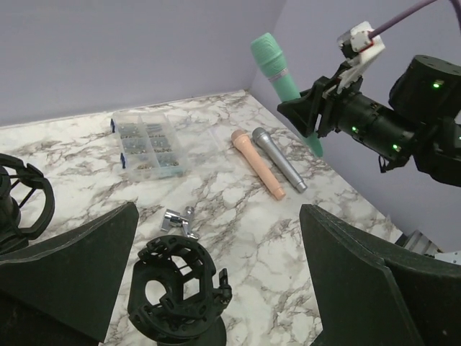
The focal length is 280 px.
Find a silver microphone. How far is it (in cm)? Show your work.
Location: (261, 137)
Opposite edges: (255, 130), (306, 188)
Size in pixels = sqrt((306 - 255)^2 + (188 - 130)^2) = 77 px
Physical size: about 22.6 cm
Depth = focal length * physical size / size in pixels = 280 * 22.6 / 77 = 82.2 cm
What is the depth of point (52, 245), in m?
0.089
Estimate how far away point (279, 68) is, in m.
0.454
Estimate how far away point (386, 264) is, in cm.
7.2
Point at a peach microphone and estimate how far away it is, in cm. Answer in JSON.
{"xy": [240, 140], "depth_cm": 78.0}
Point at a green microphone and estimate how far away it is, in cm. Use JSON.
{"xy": [268, 54], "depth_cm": 44.7}
